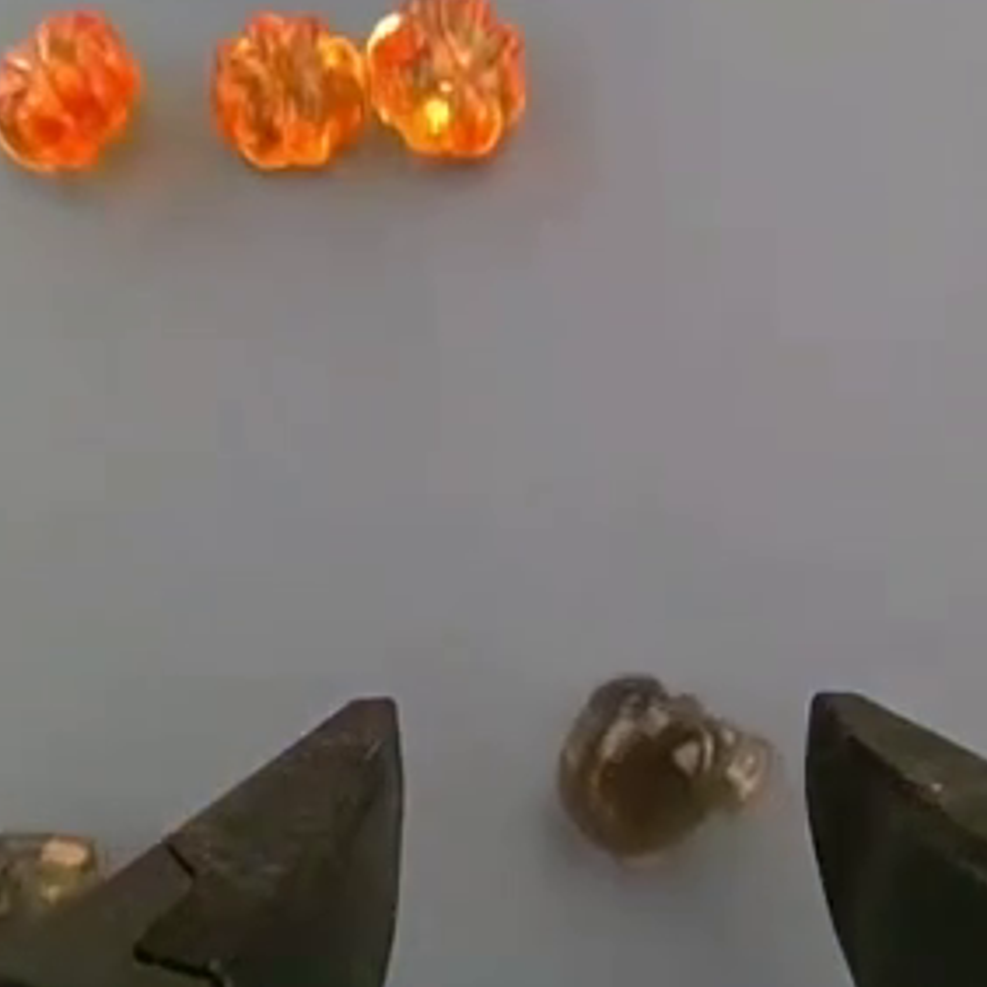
| range to the orange bead at (64, 82) | 16cm |
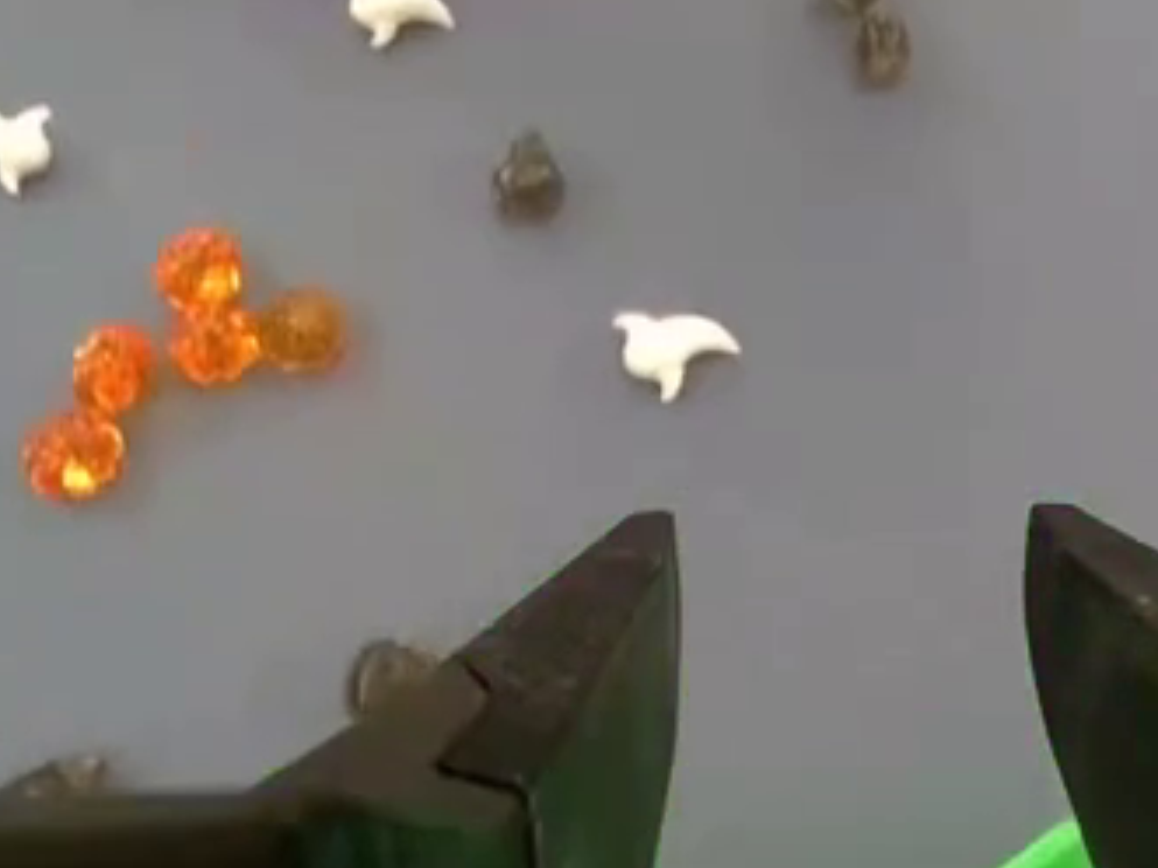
| range to the dark bead at (530, 183) | 33cm |
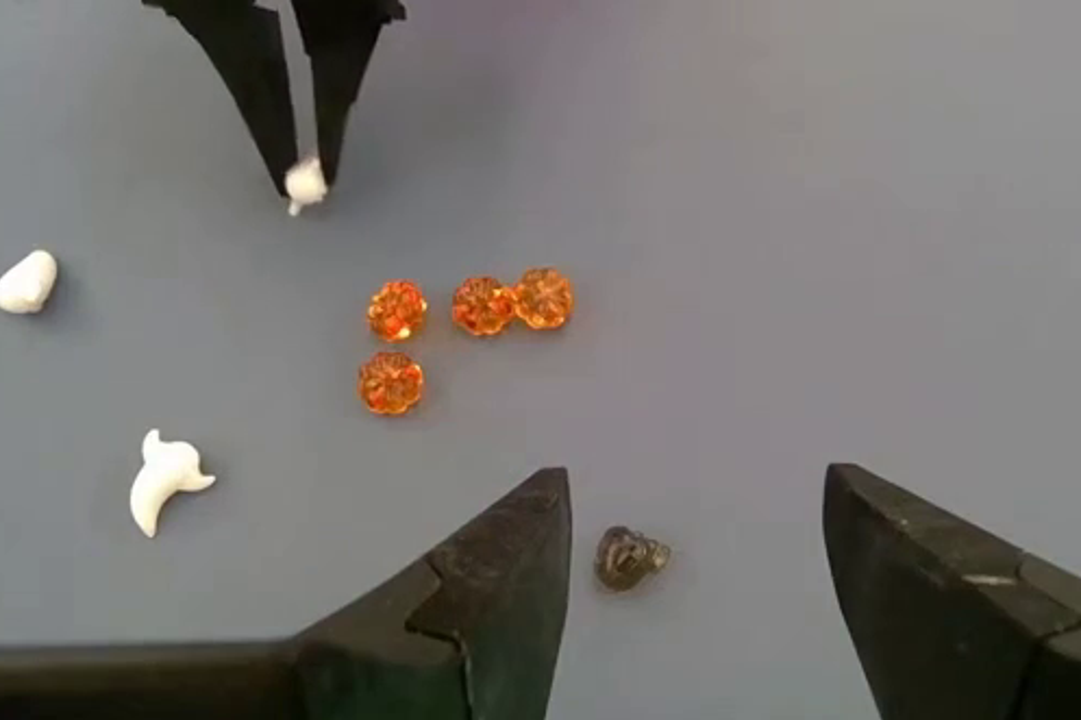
| range to the orange translucent pumpkin bead at (392, 373) | 25cm |
